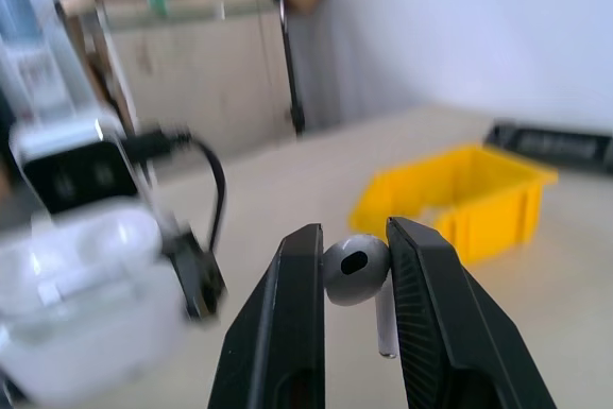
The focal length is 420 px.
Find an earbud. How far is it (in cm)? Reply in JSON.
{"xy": [357, 260], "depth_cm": 9.3}
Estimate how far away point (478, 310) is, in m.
0.07
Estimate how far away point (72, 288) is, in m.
0.11
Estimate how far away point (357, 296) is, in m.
0.10
